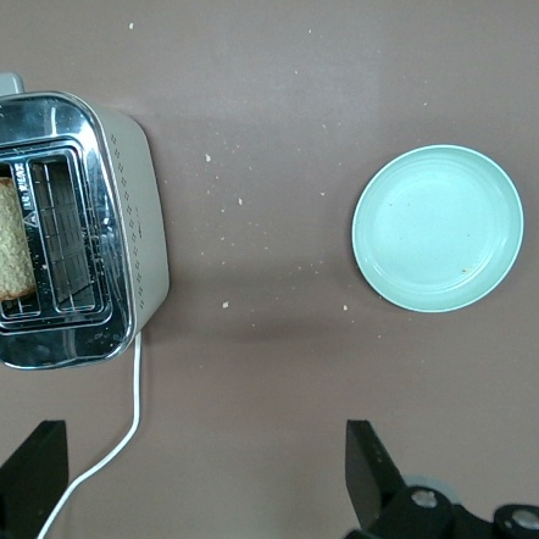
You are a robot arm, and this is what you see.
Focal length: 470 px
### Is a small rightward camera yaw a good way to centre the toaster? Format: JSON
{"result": "no"}

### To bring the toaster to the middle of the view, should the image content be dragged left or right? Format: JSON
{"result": "right"}

